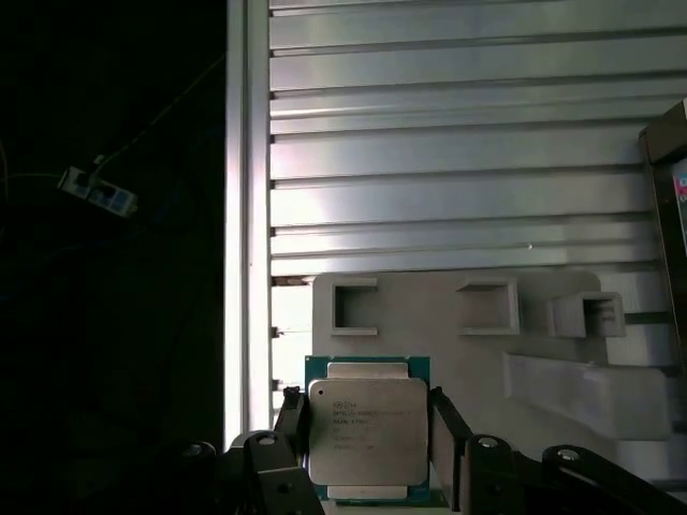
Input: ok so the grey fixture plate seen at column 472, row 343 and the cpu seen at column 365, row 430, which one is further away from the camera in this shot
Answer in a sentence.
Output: The farther one is the grey fixture plate.
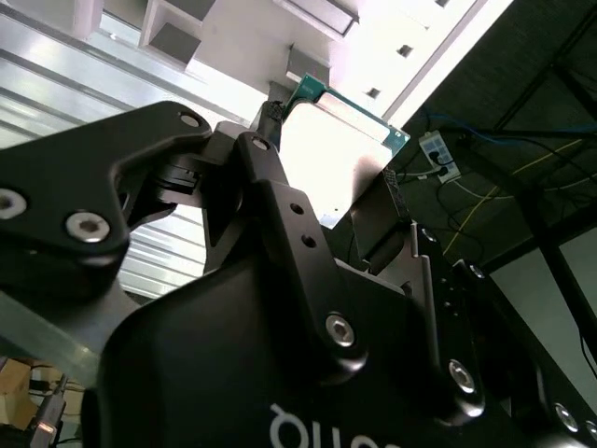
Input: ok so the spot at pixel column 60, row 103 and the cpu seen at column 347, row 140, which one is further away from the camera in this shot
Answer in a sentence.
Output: The farther one is the spot at pixel column 60, row 103.
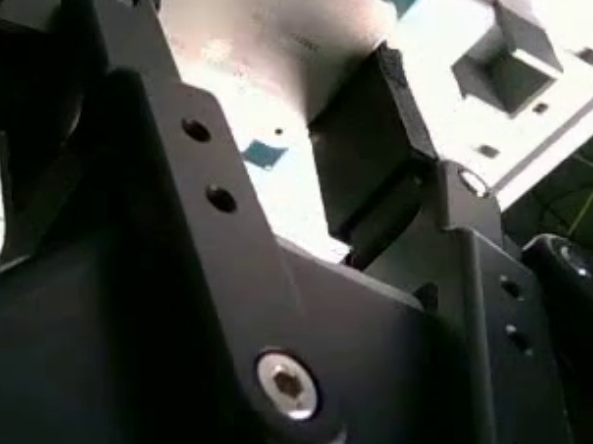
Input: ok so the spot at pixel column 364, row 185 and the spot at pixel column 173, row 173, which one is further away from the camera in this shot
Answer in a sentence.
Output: The farther one is the spot at pixel column 364, row 185.
